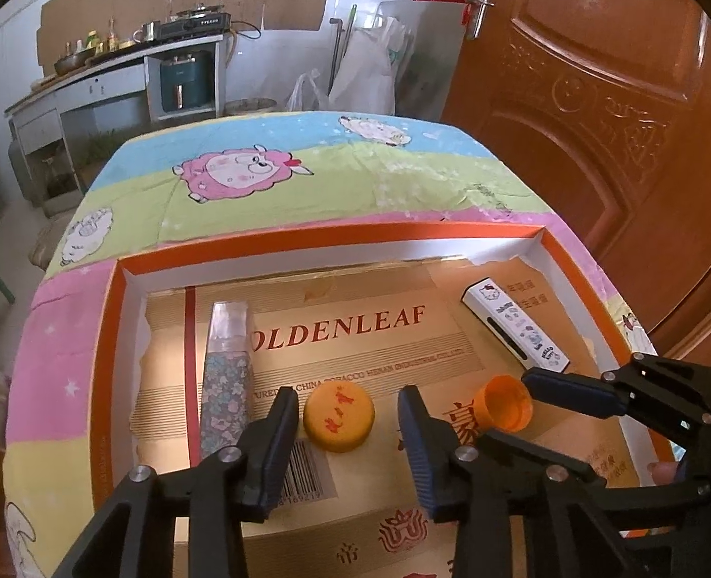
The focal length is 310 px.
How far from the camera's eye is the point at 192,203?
22.1 cm

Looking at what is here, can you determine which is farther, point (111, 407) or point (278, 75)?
point (278, 75)

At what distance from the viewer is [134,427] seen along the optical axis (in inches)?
4.18

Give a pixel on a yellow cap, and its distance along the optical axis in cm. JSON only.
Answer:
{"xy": [338, 417], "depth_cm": 11.5}

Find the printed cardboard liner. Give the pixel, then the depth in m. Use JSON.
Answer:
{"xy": [353, 324], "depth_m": 0.164}

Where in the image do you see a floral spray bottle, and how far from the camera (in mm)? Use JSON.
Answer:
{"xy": [227, 375], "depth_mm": 113}

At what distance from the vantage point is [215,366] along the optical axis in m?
0.115

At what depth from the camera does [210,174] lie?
0.253 m

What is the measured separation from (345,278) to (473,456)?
130mm

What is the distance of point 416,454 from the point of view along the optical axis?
0.284 ft

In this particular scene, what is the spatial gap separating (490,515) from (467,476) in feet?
0.053

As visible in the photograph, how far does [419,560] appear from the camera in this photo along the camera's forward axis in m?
0.089

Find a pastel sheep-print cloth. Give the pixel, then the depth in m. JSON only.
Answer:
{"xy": [303, 163], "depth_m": 0.281}

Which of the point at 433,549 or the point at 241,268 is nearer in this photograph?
the point at 433,549

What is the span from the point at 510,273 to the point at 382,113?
3.864 feet

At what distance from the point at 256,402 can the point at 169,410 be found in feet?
0.141

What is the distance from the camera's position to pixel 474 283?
0.652 ft

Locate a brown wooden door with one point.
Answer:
[606, 87]

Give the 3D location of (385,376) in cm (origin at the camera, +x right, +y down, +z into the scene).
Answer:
(1.5, 4.2, 14.5)

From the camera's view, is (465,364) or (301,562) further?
(465,364)

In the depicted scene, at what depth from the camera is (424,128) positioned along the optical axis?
42.3 cm

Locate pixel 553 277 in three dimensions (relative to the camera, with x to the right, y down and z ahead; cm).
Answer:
(15.7, -1.2, 21.1)
